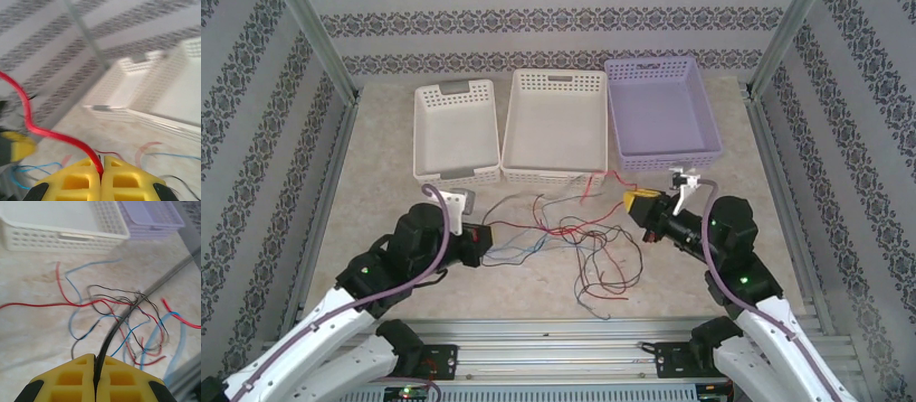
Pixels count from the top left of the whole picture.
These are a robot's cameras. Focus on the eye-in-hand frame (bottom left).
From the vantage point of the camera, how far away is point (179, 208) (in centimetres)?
74.4

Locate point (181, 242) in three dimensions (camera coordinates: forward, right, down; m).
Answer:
(0.669, 0.323, -0.236)

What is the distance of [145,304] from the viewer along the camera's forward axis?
0.427 meters

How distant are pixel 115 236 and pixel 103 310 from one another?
0.157 metres

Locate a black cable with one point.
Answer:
[160,282]

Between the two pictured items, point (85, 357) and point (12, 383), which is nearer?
point (85, 357)

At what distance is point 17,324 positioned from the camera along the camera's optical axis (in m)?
0.262

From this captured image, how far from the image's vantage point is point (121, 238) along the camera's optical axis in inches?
13.95

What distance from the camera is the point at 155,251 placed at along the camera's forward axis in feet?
1.811

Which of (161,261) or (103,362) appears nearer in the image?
(103,362)

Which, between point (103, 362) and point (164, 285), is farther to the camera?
point (164, 285)

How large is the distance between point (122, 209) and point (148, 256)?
16.7cm

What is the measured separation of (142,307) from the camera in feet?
1.369

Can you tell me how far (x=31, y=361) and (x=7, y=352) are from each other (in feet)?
0.128

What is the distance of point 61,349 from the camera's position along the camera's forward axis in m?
0.280

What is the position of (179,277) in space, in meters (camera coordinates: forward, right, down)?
(0.558, 0.264, -0.079)

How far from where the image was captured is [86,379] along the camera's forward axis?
6.5 centimetres

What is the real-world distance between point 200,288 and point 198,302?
3.09 inches
